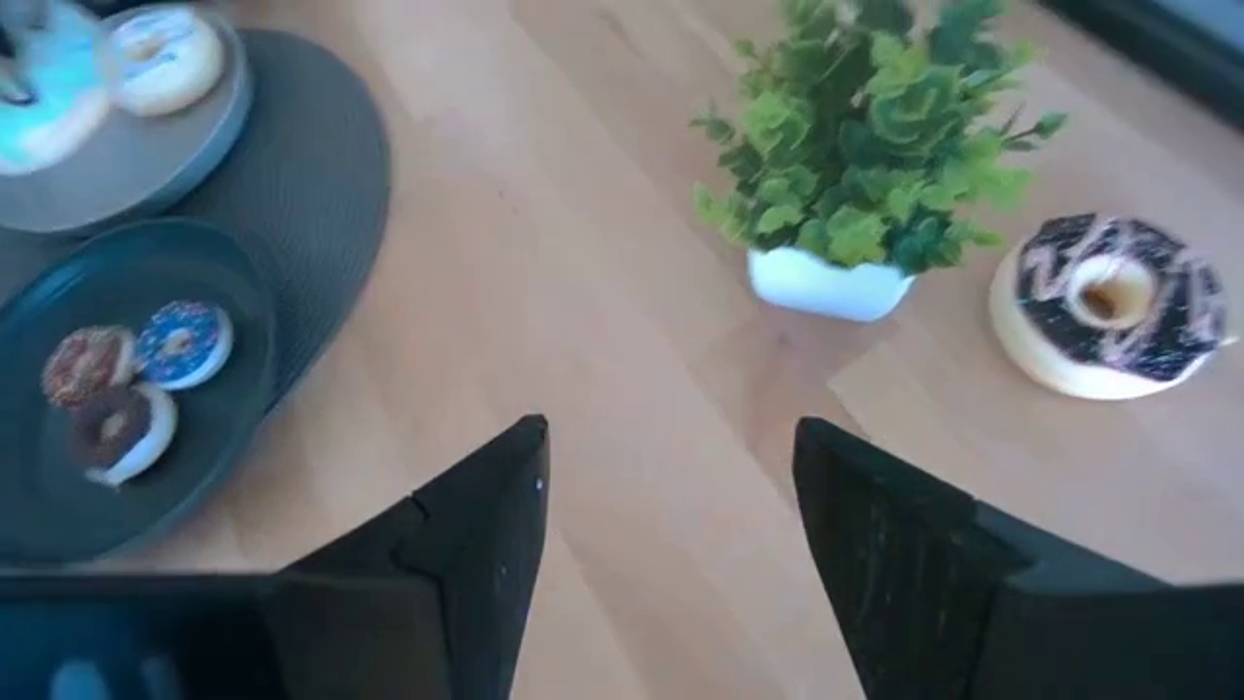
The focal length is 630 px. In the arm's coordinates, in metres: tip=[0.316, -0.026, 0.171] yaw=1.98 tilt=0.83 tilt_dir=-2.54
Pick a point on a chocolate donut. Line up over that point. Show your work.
Chocolate donut: at (1108, 300)
Going straight down, the gripper lands at: (732, 571)
Gap right in the image ≈ 0.165 m
Gap up in the image ≈ 0.101 m
Image right, in the arm's axes = (cos(yaw), sin(yaw)) = (cos(1.98), sin(1.98)) = (-0.398, 0.917)
Image up, in the arm's axes = (-sin(yaw), cos(yaw)) = (-0.917, -0.398)
Move = gap right × image right + gap up × image up = 0.165 × (-0.398, 0.917) + 0.101 × (-0.917, -0.398) = (-0.158, 0.111) m
Goal = tip + move = (0.316, -0.026) + (-0.158, 0.111) = (0.158, 0.085) m
Length of the move = √((-0.158)² + 0.111²) = 0.193 m
Lined up before moving (within 0.02 m)? 0.193 ≥ 0.02, so no
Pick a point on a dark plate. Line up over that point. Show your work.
Dark plate: at (236, 417)
Going straight down, the gripper lands at: (732, 571)
Gap right in the image ≈ -0.246 m
Gap up in the image ≈ 0.077 m
Image right, in the arm's axes = (cos(yaw), sin(yaw)) = (cos(1.98), sin(1.98)) = (-0.398, 0.917)
Image up, in the arm's axes = (-sin(yaw), cos(yaw)) = (-0.917, -0.398)
Move = gap right × image right + gap up × image up = -0.246 × (-0.398, 0.917) + 0.077 × (-0.917, -0.398) = (0.027, -0.256) m
Goal = tip + move = (0.316, -0.026) + (0.027, -0.256) = (0.343, -0.282) m
Length of the move = √(0.027² + (-0.256)²) = 0.257 m
Lined up before moving (within 0.02 m)? 0.257 ≥ 0.02, so no
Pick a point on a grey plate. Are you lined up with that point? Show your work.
Grey plate: at (197, 144)
Going straight down, the gripper lands at: (732, 571)
Gap right in the image ≈ -0.321 m
Gap up in the image ≈ 0.263 m
Image right, in the arm's axes = (cos(yaw), sin(yaw)) = (cos(1.98), sin(1.98)) = (-0.398, 0.917)
Image up, in the arm's axes = (-sin(yaw), cos(yaw)) = (-0.917, -0.398)
Move = gap right × image right + gap up × image up = -0.321 × (-0.398, 0.917) + 0.263 × (-0.917, -0.398) = (-0.113, -0.399) m
Goal = tip + move = (0.316, -0.026) + (-0.113, -0.399) = (0.203, -0.425) m
Length of the move = √((-0.113)² + (-0.399)²) = 0.415 m
Lined up (within 0.02 m)? 0.415 ≥ 0.02, so no
